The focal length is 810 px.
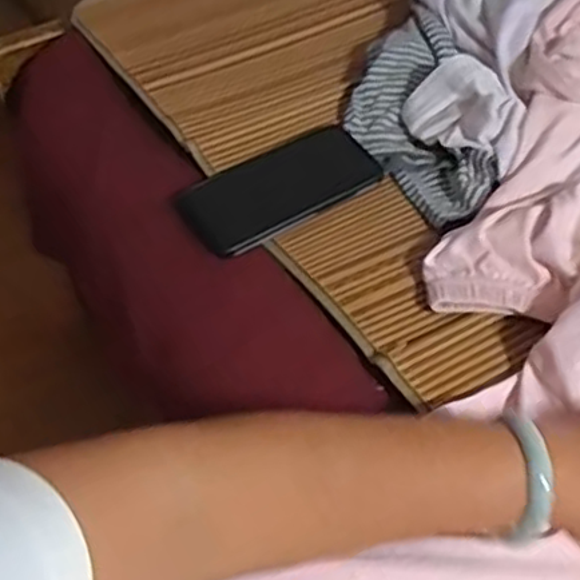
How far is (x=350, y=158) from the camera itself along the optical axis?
2.279ft

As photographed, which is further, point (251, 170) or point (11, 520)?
point (251, 170)

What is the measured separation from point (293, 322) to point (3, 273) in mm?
641

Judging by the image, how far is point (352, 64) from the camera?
799 millimetres

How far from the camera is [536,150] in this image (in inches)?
25.43

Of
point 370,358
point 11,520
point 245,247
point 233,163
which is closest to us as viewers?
point 11,520

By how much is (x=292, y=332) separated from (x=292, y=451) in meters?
0.219

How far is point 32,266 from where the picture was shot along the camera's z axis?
1.075m

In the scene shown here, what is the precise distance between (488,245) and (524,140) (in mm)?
109

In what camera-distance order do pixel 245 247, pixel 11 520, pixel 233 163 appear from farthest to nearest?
pixel 233 163
pixel 245 247
pixel 11 520

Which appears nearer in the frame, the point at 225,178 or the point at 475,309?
the point at 475,309

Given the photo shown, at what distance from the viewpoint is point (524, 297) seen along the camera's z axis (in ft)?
1.876

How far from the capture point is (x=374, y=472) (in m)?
0.380

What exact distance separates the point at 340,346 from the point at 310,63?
0.347m

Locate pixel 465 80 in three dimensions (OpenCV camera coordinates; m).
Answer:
(0.146, -0.173, 0.685)

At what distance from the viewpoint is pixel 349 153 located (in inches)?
27.49

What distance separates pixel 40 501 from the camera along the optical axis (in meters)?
0.301

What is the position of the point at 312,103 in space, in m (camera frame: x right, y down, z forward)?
(0.021, -0.168, 0.752)

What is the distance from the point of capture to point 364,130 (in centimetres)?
71.4

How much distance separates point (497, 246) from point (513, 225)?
0.068 feet

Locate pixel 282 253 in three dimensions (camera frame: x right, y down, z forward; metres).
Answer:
(-0.005, -0.028, 0.635)

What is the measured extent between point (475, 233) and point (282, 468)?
296mm
